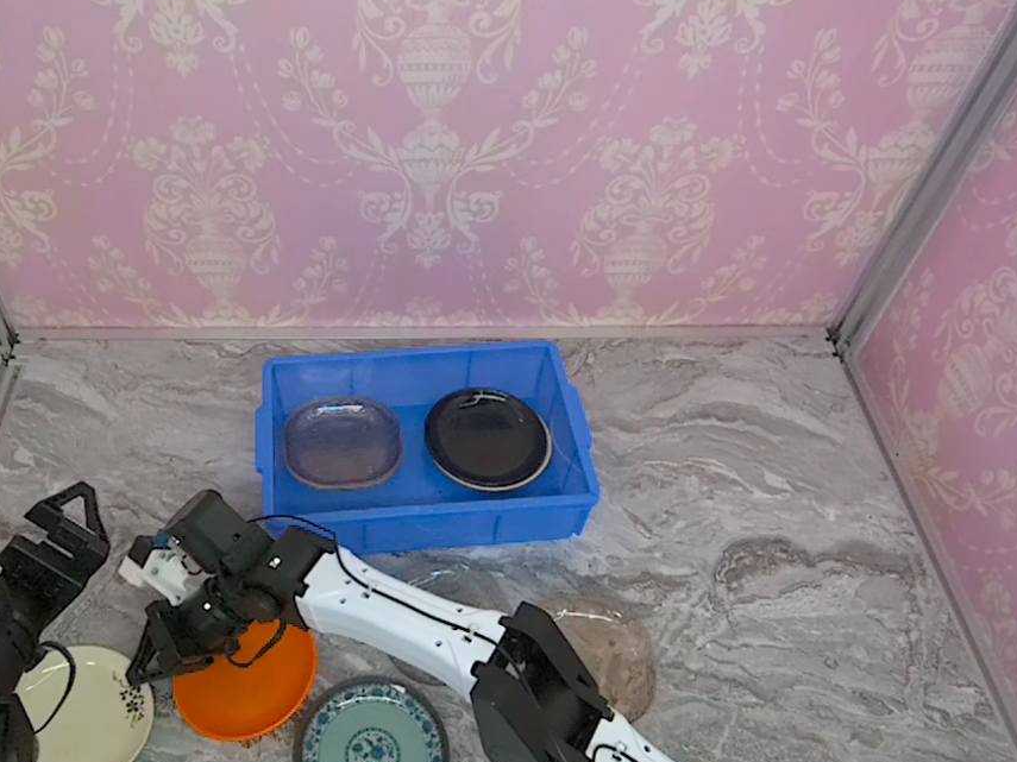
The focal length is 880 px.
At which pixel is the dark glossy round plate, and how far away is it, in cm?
(485, 441), 108.1 cm
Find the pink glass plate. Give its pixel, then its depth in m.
(346, 442), 1.092 m
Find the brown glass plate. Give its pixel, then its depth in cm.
(619, 655), 93.5 cm
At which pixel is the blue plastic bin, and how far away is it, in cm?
(397, 452), 106.9 cm
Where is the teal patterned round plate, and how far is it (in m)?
(371, 755), 0.867 m
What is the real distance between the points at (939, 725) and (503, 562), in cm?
45.9
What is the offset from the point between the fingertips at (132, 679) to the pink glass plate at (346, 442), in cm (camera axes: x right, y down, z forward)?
21.5, -24.0, 17.9
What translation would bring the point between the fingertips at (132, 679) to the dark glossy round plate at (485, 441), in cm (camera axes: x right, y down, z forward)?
38.5, -24.1, 16.8
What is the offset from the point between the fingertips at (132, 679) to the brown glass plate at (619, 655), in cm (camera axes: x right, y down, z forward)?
50.9, -1.9, 2.2
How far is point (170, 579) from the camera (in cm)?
90.6
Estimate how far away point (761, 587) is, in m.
0.989
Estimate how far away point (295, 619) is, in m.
0.772
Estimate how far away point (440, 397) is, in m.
1.119
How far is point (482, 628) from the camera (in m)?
0.692
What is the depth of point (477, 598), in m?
0.961
